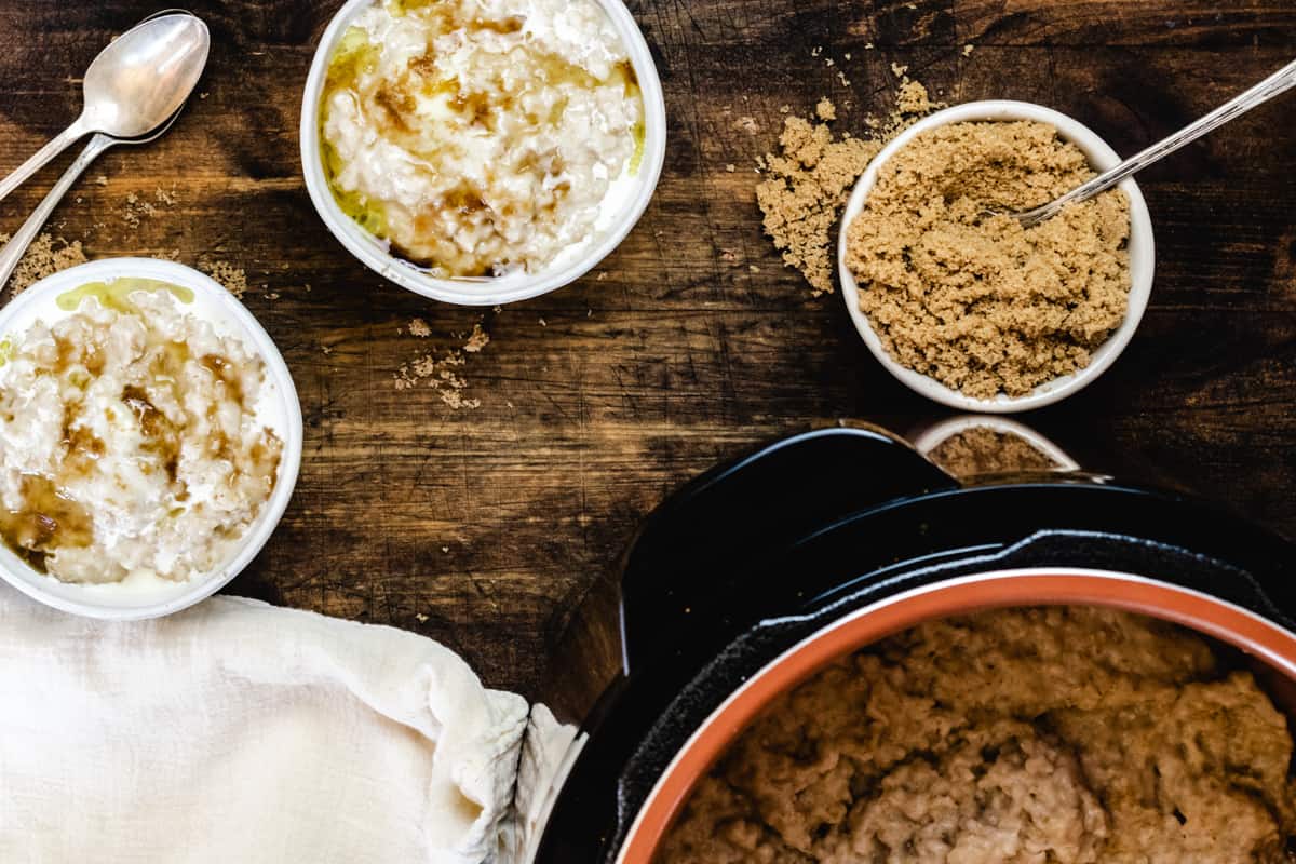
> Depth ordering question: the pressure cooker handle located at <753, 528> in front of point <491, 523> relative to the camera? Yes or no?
Yes.
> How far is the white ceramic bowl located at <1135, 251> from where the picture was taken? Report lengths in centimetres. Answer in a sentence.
The z-distance from the camera to the white ceramic bowl located at <1135, 251> is 49.6cm.
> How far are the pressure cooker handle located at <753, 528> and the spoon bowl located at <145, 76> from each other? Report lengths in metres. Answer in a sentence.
The distance separating the pressure cooker handle located at <753, 528> and the spoon bowl located at <145, 76> is roughly 0.238m.
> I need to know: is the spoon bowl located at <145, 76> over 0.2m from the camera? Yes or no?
Yes.
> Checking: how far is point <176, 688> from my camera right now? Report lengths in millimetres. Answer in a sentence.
In camera coordinates, point <176, 688> has a depth of 502mm.
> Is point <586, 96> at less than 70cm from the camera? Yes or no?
Yes.
